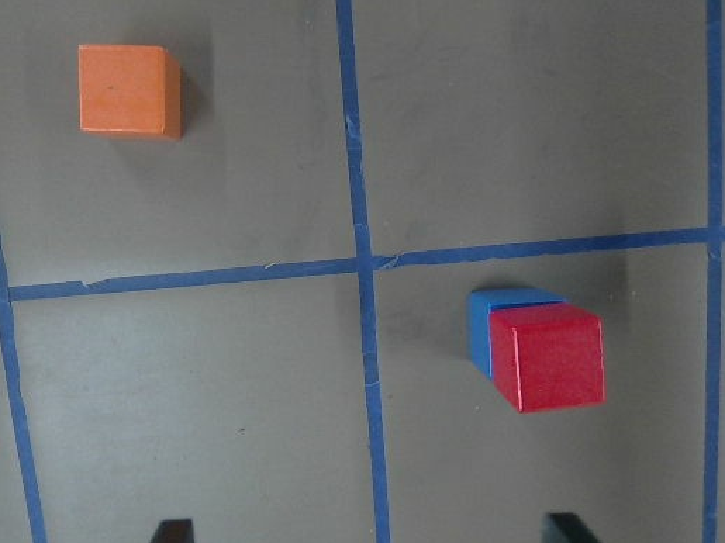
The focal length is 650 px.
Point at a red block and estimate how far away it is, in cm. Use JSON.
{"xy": [546, 345], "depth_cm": 35.2}
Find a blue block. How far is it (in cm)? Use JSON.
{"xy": [484, 303], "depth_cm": 40.7}
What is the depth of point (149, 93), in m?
0.38
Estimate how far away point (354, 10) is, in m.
0.42
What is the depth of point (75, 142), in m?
0.43
